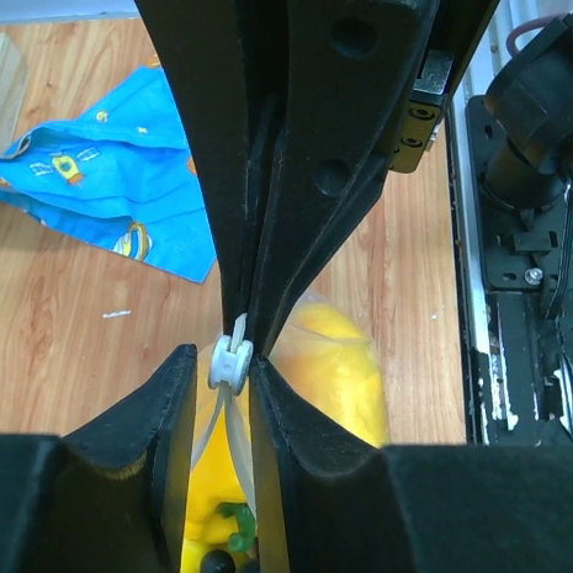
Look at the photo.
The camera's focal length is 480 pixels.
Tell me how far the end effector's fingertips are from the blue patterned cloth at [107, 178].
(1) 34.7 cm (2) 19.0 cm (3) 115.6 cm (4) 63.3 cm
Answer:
(1)
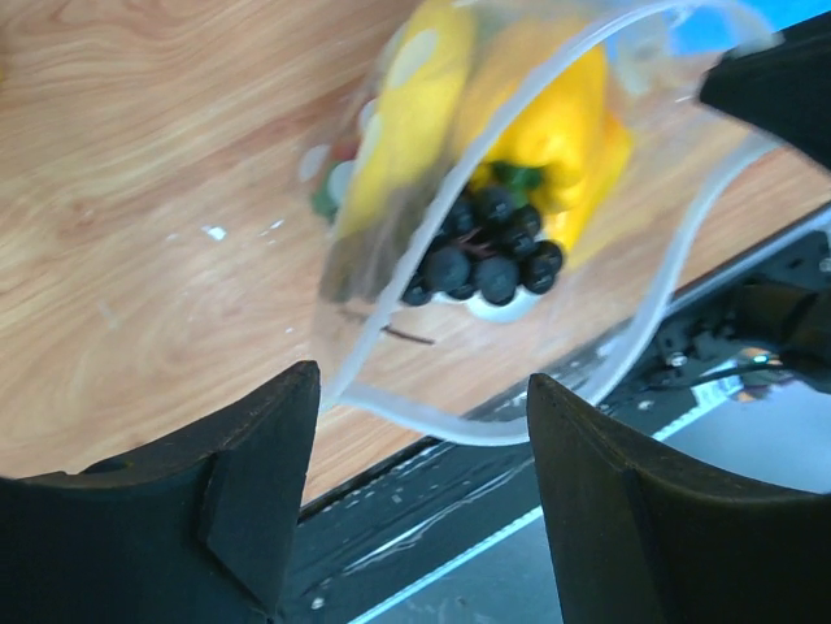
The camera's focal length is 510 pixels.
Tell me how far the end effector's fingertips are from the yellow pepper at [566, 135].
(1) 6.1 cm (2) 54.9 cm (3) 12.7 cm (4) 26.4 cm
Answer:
(3)
